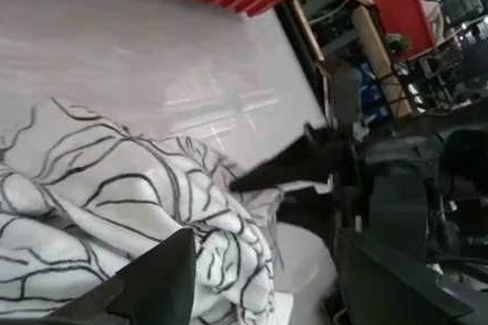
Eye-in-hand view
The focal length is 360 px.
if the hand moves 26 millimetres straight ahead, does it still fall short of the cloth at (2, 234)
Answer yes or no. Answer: yes
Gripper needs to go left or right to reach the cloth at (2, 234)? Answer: left
